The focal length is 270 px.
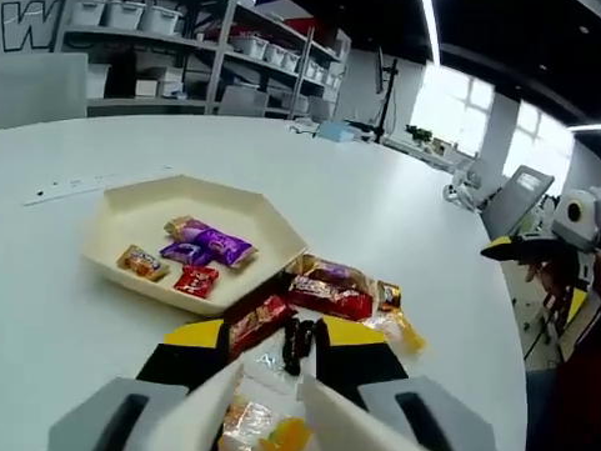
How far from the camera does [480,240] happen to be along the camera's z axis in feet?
1.66

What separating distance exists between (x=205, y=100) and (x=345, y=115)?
3694 millimetres

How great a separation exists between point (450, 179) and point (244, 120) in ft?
3.63

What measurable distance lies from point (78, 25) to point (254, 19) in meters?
1.89

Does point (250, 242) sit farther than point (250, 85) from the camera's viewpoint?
No

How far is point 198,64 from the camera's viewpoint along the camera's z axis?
7.640ft

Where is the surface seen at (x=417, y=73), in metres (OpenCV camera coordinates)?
(2.538, -3.043, 4.406)

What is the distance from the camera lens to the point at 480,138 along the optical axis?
4.19 metres

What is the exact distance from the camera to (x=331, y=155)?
849 mm

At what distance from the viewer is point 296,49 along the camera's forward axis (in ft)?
10.36

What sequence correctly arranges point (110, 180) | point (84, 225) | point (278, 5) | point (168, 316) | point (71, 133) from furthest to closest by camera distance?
point (278, 5) > point (71, 133) > point (110, 180) > point (84, 225) > point (168, 316)

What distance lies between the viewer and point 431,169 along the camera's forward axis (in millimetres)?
1376

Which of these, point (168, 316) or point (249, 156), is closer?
point (168, 316)

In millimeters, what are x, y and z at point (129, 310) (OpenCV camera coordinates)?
(-120, 65, 154)

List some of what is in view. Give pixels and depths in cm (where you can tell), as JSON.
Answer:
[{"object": "yellow packet", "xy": [266, 446]}, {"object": "cream hexagonal tray", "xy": [191, 242], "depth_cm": 22.6}]

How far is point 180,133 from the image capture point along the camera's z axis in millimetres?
649

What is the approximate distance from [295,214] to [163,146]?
356 millimetres

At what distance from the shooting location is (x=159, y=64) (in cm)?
197.5
